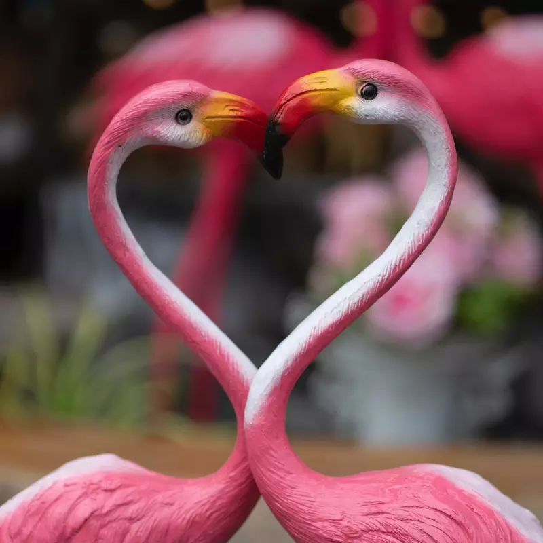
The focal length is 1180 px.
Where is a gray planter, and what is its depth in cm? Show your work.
Position in the image: (410, 385)
Opposite edges: (312, 375), (510, 396)
Size in the image = √((510 - 312)² + (396 - 375)²) = 199 px
Actual size ≈ 24.0 cm
Depth = focal length · actual size / size in the image = 1180 · 24.0 / 199 = 142.3 cm
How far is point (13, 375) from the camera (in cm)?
168.1
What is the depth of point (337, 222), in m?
1.399
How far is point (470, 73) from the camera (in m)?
1.464
